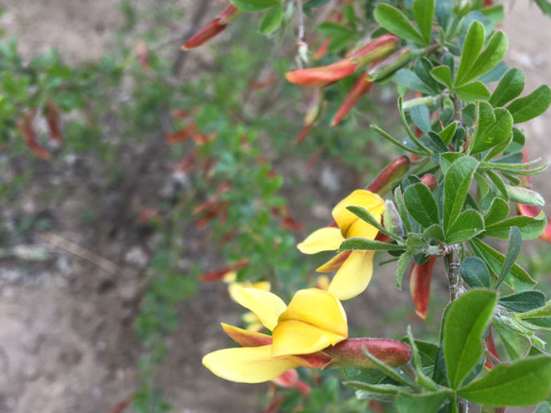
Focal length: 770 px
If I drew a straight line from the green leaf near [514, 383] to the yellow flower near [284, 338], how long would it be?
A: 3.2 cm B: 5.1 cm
A
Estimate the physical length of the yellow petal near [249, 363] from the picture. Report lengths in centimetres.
1.9 cm
